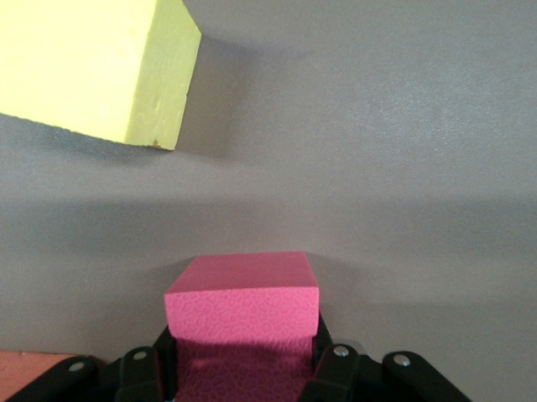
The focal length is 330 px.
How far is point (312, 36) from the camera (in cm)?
16.7
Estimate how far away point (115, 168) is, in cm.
17.6
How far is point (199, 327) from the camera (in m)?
0.121
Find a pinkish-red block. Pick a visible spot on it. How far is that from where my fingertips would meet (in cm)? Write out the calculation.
Where the fingertips would meet: pixel (249, 320), depth ≈ 16.4 cm
Pinkish-red block: pixel (236, 297), depth ≈ 11.9 cm
Forward = object depth − fingertip depth = 11.9 − 16.4 = -4.5 cm
Right of the fingertips ≈ -0.2 cm
Down from the fingertips ≈ -2.5 cm
Total distance = √(forward² + right² + down²) = √((-4.5)² + (-0.2)² + (-2.5)²) = 5.2 cm
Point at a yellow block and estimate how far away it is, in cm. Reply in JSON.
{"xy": [101, 69], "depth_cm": 11.4}
